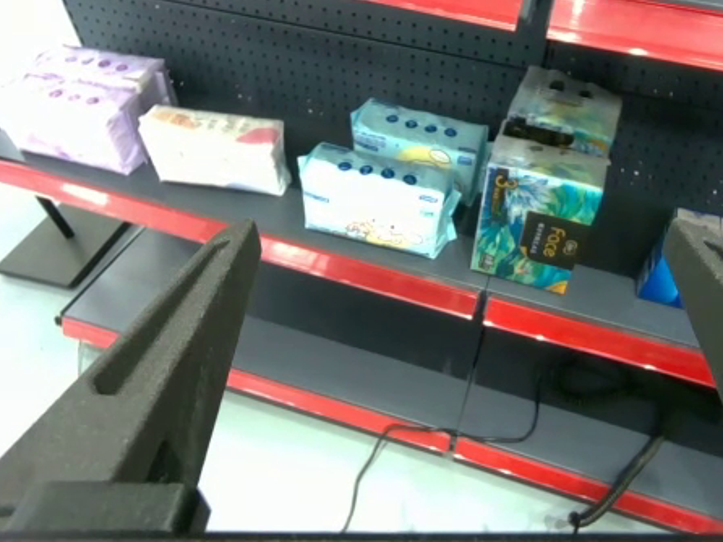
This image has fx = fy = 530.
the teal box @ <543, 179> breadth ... 129mm
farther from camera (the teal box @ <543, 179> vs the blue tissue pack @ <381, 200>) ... the blue tissue pack
